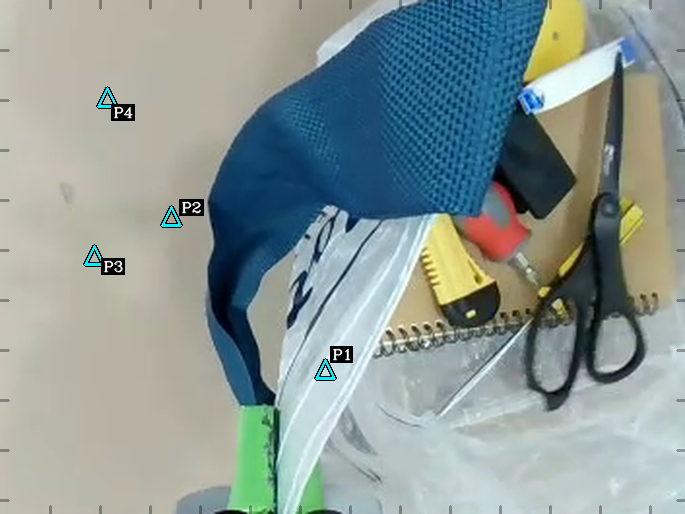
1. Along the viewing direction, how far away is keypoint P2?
38.8 cm
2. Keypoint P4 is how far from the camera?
38.2 cm
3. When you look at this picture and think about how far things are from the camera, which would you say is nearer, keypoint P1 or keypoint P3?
keypoint P1
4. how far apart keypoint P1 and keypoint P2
28.5 cm
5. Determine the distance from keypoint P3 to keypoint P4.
9.2 cm
